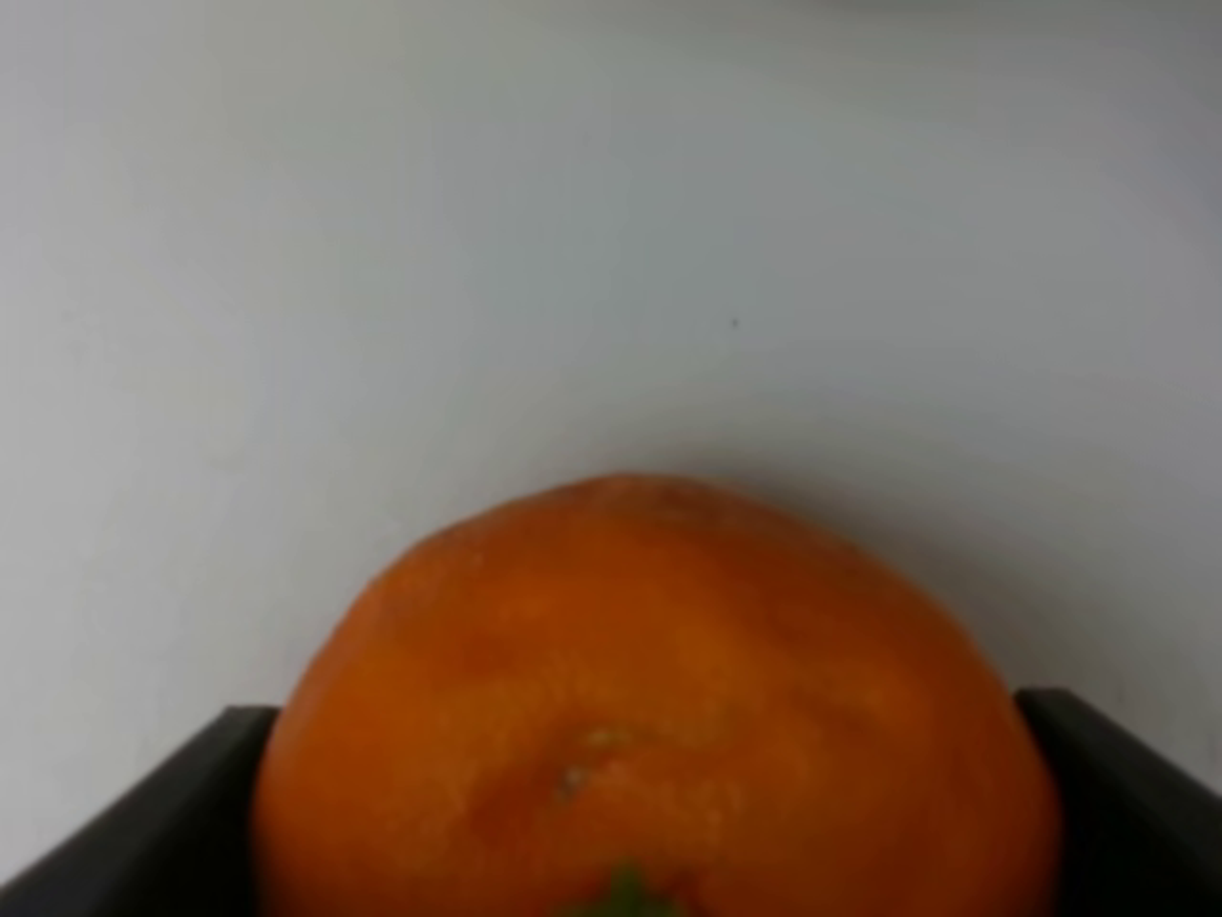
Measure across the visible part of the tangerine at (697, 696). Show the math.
Real size ≈ 6.1 cm
Opposite edges: (294, 696), (1007, 696)
Apparent size = 1007 - 294 = 713 px
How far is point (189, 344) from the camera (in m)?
0.15
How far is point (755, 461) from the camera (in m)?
0.14
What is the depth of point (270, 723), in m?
0.11
